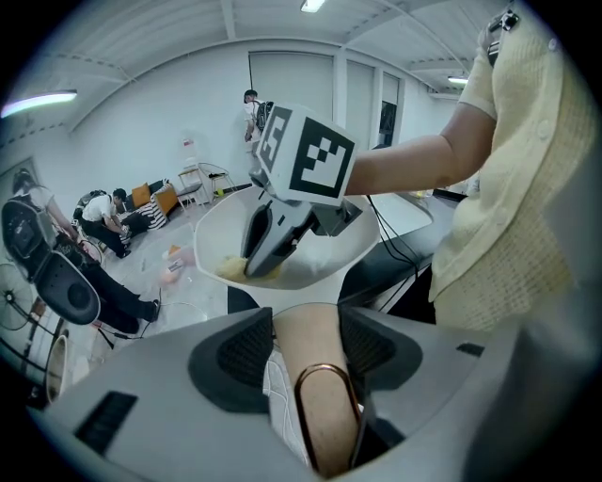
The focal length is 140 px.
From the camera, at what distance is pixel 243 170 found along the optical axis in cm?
244.9

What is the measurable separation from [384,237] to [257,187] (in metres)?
0.327

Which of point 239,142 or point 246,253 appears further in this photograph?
point 239,142

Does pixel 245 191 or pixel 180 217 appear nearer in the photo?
pixel 245 191

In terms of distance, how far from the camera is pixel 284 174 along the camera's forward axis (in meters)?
0.091

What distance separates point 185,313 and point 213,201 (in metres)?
2.055

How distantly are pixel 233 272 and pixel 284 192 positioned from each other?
0.127 meters

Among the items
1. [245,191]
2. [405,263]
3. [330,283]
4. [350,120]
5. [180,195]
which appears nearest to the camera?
[330,283]

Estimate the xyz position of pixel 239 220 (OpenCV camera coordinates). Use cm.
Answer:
(-14.3, -4.0, 29.6)

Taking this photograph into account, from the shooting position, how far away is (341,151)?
3.92 inches

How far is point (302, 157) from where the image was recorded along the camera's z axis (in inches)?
3.55

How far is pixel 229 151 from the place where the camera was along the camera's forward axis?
2.170 m

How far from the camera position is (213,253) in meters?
0.202

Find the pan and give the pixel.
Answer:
[362,249]

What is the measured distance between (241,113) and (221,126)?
0.413 meters

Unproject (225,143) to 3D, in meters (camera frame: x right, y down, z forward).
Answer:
(-1.408, -1.703, 2.065)

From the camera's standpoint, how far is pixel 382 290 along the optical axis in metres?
0.232

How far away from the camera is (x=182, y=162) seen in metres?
1.871
